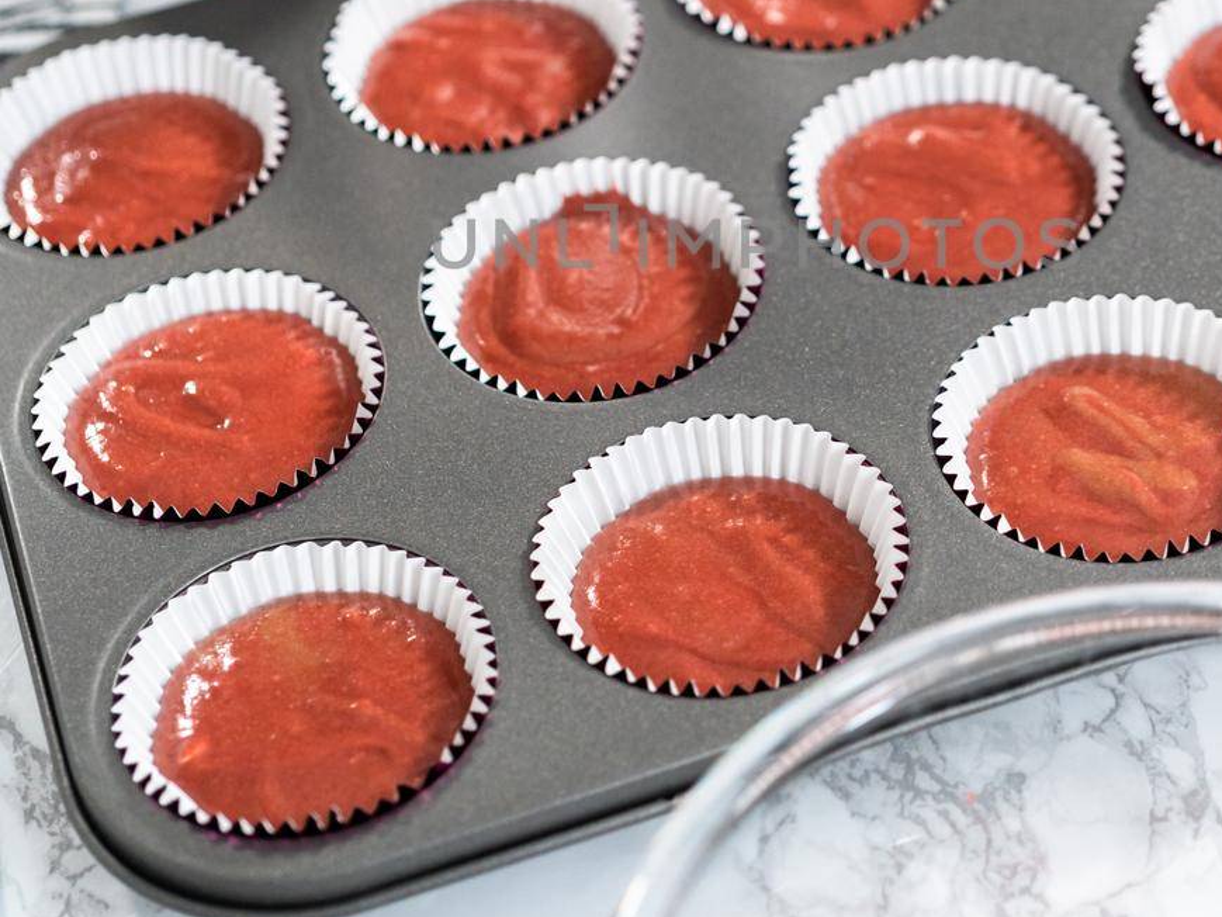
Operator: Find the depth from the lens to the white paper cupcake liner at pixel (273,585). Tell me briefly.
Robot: It's roughly 657 mm from the lens.
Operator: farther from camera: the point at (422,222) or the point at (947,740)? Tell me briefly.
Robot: the point at (422,222)
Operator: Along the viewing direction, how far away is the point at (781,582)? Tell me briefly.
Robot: About 657 mm.
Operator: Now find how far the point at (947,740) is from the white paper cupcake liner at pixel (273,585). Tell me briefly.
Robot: Roughly 143 mm in a straight line.
